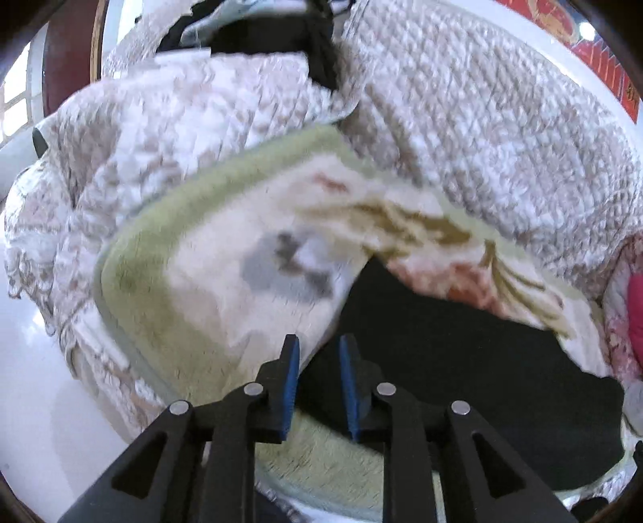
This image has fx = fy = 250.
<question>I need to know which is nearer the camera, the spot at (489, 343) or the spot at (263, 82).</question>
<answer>Pretty sure it's the spot at (489, 343).</answer>
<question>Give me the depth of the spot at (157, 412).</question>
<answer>12.2 centimetres.</answer>
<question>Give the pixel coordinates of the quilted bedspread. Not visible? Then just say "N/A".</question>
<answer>(482, 133)</answer>
